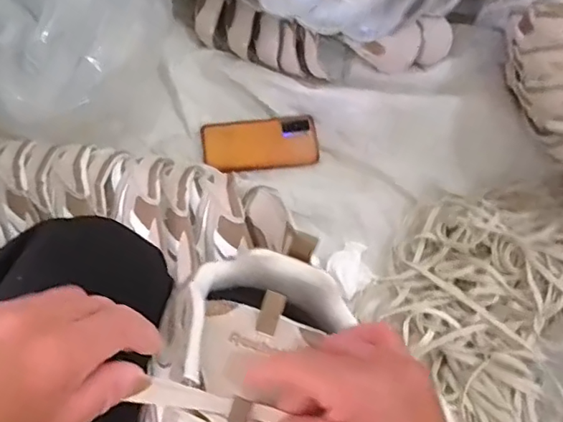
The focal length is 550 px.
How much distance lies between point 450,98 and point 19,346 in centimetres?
68.5

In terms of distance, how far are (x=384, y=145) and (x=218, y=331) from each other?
561 mm

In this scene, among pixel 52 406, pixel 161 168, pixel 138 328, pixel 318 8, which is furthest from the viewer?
pixel 318 8

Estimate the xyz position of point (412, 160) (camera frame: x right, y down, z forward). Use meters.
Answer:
(0.184, -0.071, 0.797)

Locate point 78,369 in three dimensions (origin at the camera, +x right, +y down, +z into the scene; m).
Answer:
(-0.082, 0.064, 0.215)

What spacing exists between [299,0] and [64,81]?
0.329m

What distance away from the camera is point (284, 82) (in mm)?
806

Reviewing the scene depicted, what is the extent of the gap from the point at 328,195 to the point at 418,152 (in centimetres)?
15.2

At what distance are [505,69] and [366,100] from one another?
20.0 cm

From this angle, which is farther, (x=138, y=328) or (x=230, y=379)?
(x=230, y=379)

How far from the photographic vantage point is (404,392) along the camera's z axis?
226 millimetres

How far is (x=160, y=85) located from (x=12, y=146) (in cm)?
24.1

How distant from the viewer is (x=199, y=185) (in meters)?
0.625

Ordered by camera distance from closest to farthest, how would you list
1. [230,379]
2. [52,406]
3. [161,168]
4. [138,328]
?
[52,406]
[138,328]
[230,379]
[161,168]

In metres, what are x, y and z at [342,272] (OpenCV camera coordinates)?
(0.078, 0.080, 0.717)

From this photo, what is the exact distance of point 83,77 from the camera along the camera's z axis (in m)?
0.621

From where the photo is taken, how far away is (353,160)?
0.826m

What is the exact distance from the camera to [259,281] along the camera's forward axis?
348 millimetres

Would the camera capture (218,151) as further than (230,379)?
Yes

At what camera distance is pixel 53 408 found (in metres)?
0.209

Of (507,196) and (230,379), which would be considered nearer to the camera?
(230,379)

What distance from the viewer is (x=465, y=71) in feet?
2.652

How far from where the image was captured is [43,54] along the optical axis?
0.554 metres
